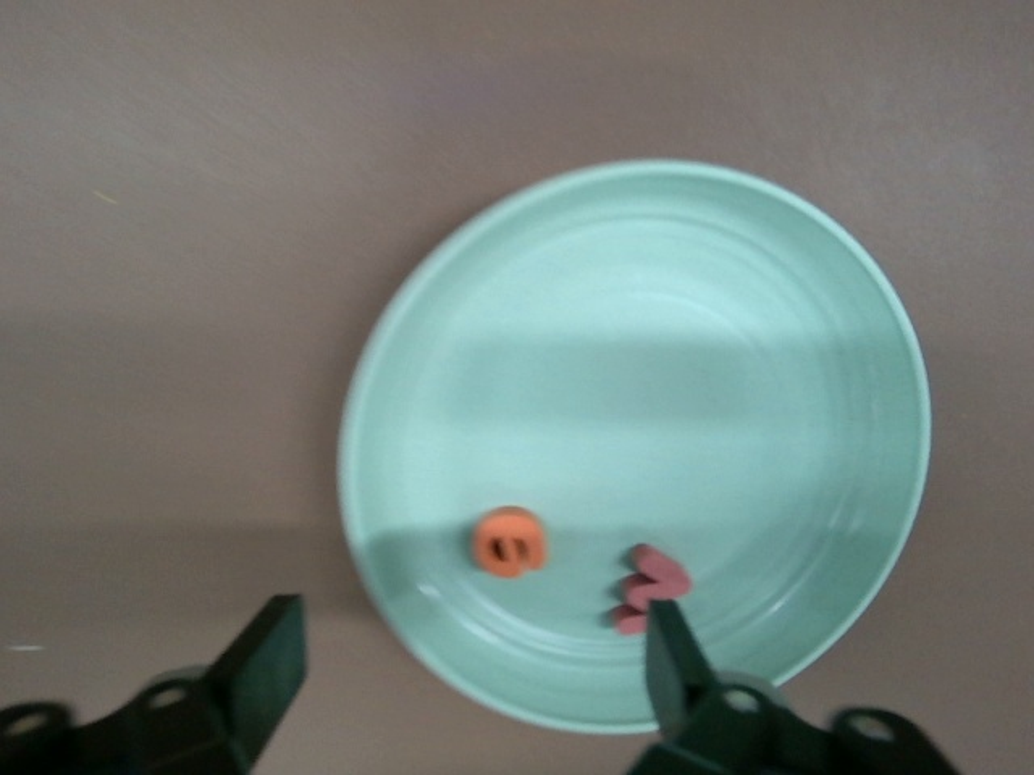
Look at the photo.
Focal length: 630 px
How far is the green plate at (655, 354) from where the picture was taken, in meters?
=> 0.217 meters.
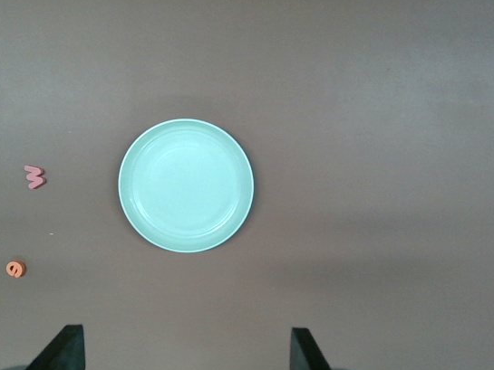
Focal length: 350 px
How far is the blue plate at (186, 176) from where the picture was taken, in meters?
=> 0.531 meters.
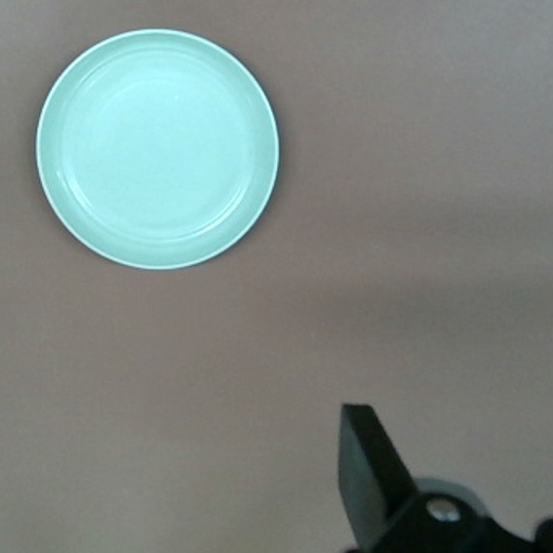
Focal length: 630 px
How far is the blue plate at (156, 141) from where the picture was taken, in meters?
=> 0.532 meters.
